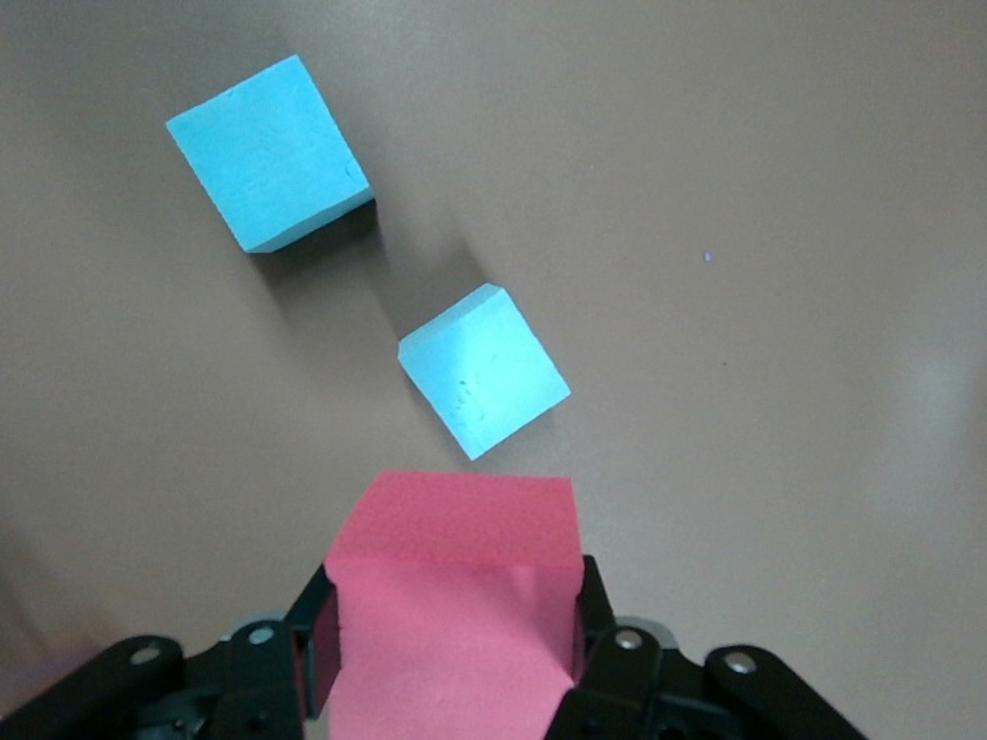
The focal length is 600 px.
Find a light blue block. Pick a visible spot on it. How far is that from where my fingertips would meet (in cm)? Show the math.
Where the fingertips would meet: pixel (460, 602), depth ≈ 16.4 cm
Light blue block: pixel (266, 147), depth ≈ 24.5 cm
Ahead = object depth − fingertip depth = 24.5 − 16.4 = 8.1 cm
Right of the fingertips ≈ -8.5 cm
Down from the fingertips ≈ -15.7 cm
Straight-line distance = √(ahead² + right² + down²) = √(8.1² + (-8.5)² + (-15.7)²) = 19.6 cm
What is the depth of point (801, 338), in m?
0.37
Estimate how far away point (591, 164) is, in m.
0.33
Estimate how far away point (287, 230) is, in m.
0.26
